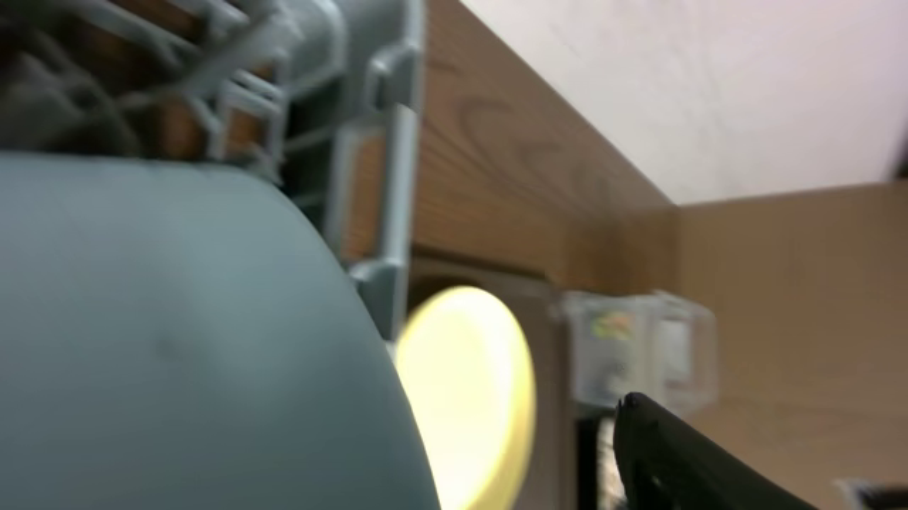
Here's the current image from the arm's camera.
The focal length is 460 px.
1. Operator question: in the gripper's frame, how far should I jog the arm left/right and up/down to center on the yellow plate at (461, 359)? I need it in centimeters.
0.3 cm to the right, 16.2 cm down
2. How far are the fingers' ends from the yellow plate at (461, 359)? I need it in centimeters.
27.4 cm
